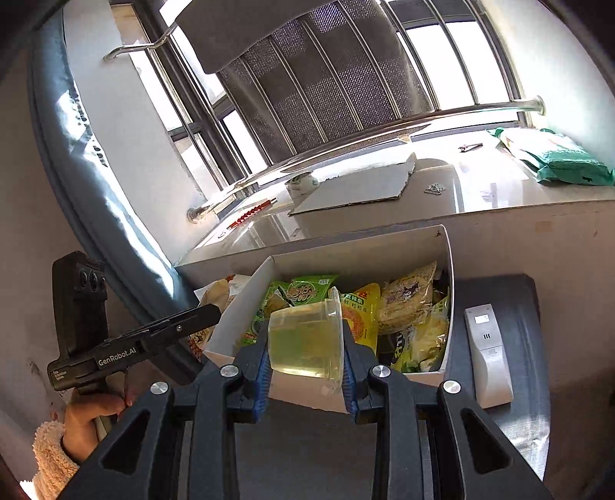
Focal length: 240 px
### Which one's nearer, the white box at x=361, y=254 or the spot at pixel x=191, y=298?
It looks like the white box at x=361, y=254 is nearer.

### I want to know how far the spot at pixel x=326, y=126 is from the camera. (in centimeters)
Its depth is about 67.1 centimetres.

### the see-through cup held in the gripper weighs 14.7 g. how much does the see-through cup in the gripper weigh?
it weighs 14.7 g.

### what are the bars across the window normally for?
they're normally there to stop people falling out or getting in.

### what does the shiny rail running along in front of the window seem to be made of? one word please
metal

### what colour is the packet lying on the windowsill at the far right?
it's green.

